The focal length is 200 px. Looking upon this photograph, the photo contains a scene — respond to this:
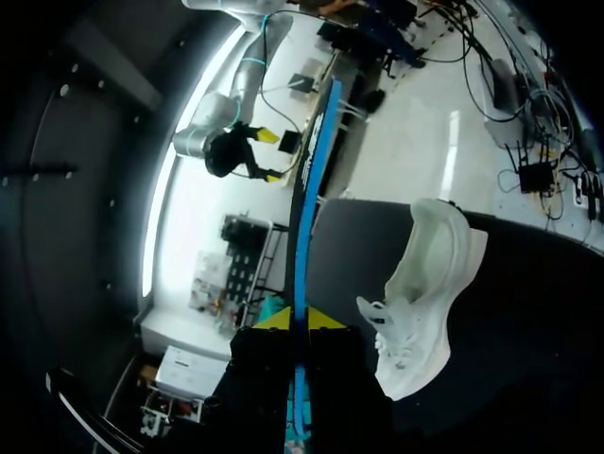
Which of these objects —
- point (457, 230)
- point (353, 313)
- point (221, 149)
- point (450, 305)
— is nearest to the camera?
point (457, 230)

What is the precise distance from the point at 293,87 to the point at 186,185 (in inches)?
87.86

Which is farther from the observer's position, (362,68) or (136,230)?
(362,68)

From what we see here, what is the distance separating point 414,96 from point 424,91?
166mm

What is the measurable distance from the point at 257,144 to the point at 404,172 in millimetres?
2151

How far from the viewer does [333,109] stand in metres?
0.08

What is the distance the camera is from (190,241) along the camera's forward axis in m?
2.88

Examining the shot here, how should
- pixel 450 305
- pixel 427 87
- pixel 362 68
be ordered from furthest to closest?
pixel 362 68 → pixel 427 87 → pixel 450 305

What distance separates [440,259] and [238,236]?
2643 millimetres

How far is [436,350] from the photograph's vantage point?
17.9 centimetres

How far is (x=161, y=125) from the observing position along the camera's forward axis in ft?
6.91

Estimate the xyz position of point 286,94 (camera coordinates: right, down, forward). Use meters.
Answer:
(-0.238, -2.144, 2.704)

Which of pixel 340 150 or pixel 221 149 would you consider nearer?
pixel 221 149

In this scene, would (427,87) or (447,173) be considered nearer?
(447,173)

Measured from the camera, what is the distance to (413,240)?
23.7 centimetres

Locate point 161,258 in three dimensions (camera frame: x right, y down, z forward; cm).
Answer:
(-248.7, 54.3, 286.4)

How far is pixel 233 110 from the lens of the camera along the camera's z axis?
1.505ft

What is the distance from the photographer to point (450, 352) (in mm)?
174

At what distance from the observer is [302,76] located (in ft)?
8.09

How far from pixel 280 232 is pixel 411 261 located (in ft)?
9.51

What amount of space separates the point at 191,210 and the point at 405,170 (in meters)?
2.95

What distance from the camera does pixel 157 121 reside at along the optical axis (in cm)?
207.1

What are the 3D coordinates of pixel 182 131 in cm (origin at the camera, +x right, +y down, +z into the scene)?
(-34.2, -27.7, 45.5)
